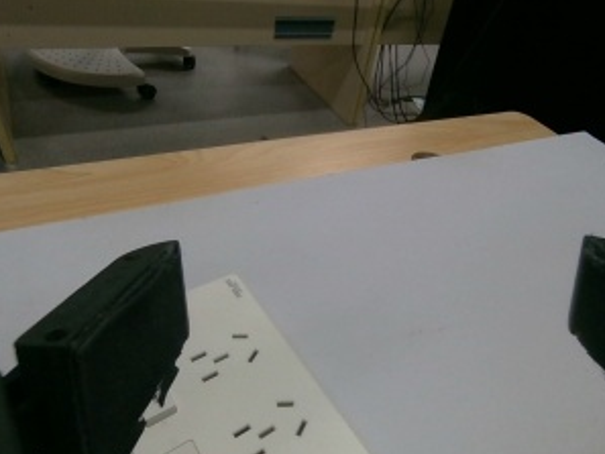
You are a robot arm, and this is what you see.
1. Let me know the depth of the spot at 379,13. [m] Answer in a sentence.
Relative to the camera, the spot at 379,13 sits at a depth of 1.49m.
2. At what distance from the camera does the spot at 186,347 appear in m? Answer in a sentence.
From the lens, the spot at 186,347 is about 0.22m away.
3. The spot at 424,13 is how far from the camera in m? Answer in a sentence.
Along the camera's viewing axis, the spot at 424,13 is 1.57m out.
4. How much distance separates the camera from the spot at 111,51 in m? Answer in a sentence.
Seen from the camera, the spot at 111,51 lies at a depth of 1.63m.
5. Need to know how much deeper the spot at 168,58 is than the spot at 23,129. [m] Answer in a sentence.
How much farther the spot at 168,58 is than the spot at 23,129 from the camera: 0.54m.
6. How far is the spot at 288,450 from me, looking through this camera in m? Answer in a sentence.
The spot at 288,450 sits 0.19m from the camera.
